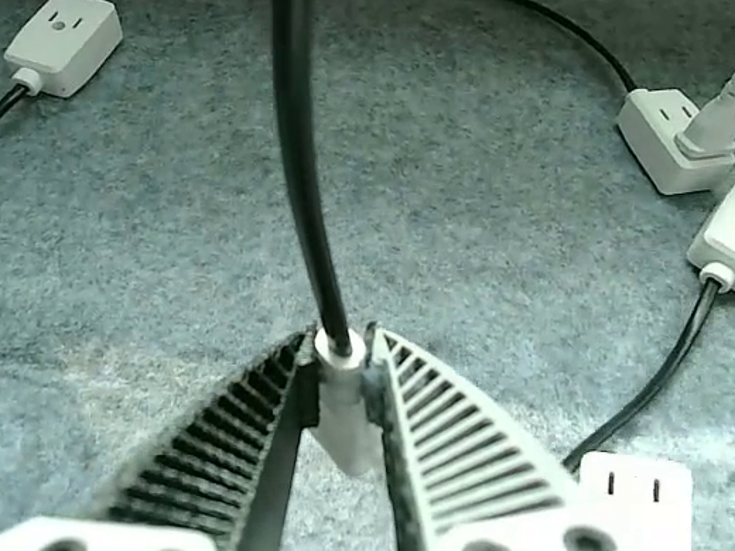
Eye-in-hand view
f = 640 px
### Checking: how far is the white plug at pixel column 342, row 420 from my camera right now?
12.6 cm.

### Judging from the image, how far is pixel column 40, row 318 from pixel column 652, row 96?
26.9 cm.

### How much distance separates the camera from pixel column 652, row 96?
28.8 cm.

### Is pixel column 718, row 317 set back farther from the camera than pixel column 328, row 544? (Y/N)
Y.

